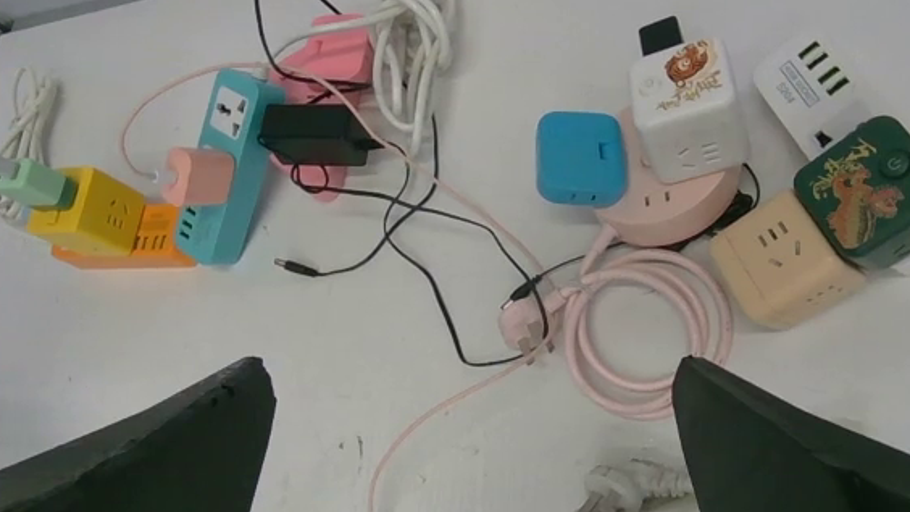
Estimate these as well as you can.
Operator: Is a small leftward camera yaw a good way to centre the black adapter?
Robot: yes
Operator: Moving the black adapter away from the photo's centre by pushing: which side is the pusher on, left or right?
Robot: right
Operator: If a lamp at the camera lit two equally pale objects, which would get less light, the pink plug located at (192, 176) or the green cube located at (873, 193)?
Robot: the pink plug
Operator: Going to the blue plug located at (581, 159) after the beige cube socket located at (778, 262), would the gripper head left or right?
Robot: left
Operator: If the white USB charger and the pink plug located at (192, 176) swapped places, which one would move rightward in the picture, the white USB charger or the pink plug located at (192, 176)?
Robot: the pink plug
